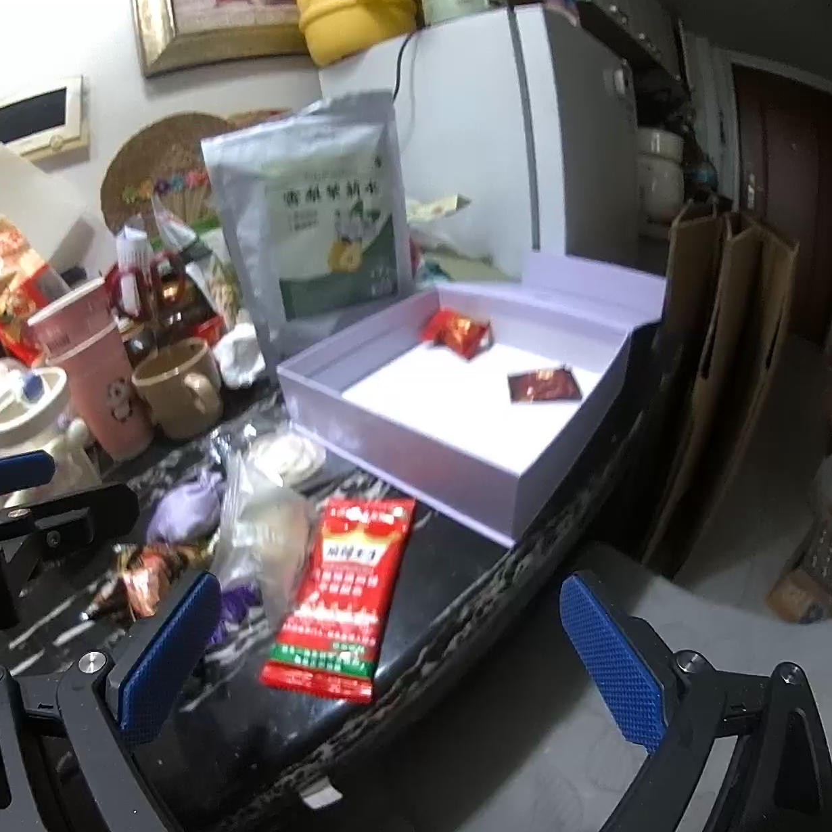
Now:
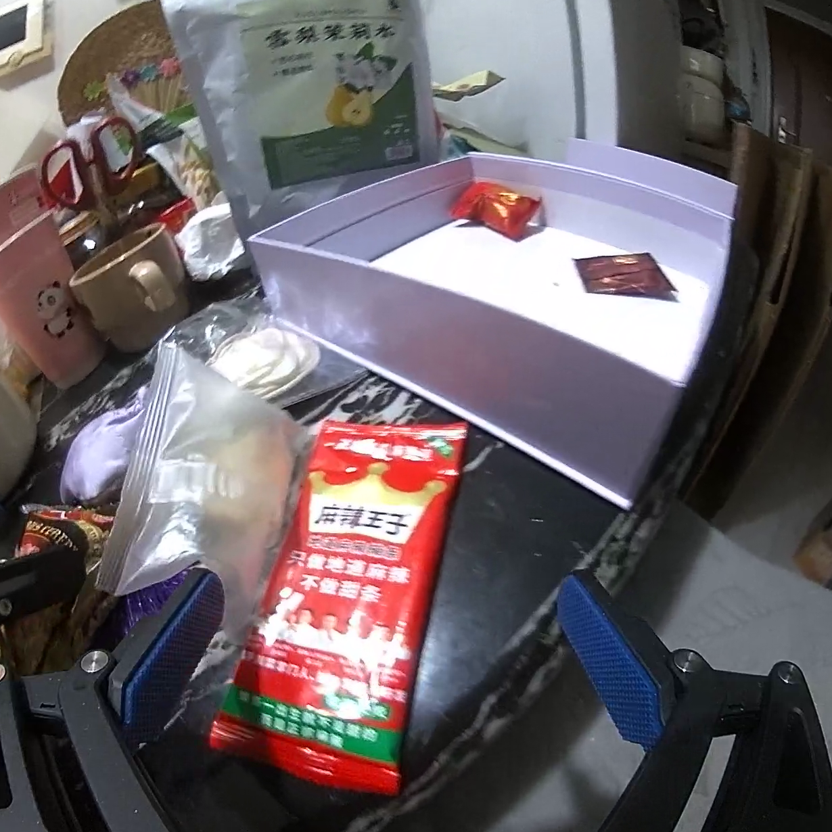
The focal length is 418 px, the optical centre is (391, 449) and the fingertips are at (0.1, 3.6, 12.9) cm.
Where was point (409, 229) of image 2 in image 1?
[389, 352]
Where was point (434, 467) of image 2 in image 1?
[395, 525]
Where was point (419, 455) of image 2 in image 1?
[386, 518]
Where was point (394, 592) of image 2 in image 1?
[370, 590]
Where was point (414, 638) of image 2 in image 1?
[381, 613]
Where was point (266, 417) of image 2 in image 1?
[294, 499]
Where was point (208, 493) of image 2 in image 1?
[265, 540]
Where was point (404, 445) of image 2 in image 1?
[378, 512]
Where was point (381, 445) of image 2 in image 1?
[364, 513]
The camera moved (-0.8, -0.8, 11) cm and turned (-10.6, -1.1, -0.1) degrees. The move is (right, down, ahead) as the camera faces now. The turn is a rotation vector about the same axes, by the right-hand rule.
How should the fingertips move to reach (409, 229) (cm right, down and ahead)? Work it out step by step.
Same point in image 1: (389, 352)
Lens distortion: too large to triangulate
Depth ≈ 28.2 cm
Right of the camera ≈ 1.4 cm
Down from the camera ≈ -16.5 cm
From the fingertips = (right, down, depth) − fingertips = (1.4, -16.5, 28.2) − (0.1, 3.6, 12.9) = (1.3, -20.1, 15.3) cm
Between the fingers? no
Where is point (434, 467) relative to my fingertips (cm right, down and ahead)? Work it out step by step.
Same point in image 1: (395, 525)
Lens distortion: small
Without the rotation = (395, 525) rotated by (10.6, 1.1, 0.1) degrees = (403, 447)
Parallax in x = 403 − 434 = -31 px
Pixels from centre = 403 − 391 = 12 px
Depth = (focal length × move right − pixels from centre × move ahead) / parallax = (418 × (-0.8) − 12 × 11) / (-31) = (-334.4 − 132) / (-31) = -466.4 / (-31) = 15.0 cm
Right of the camera = (x − centre x) × depth / focal length = (434 − 391) × 15.0 / 418 = 1.5 cm
Down from the camera = (y − centre y) × depth / focal length = (467 − 449) × 15.0 / 418 = 0.6 cm
From the fingertips = (right, down, depth) − fingertips = (1.5, 0.6, 15.0) − (0.1, 3.6, 12.9) = (1.4, -3.0, 2.1) cm
Between the fingers? no
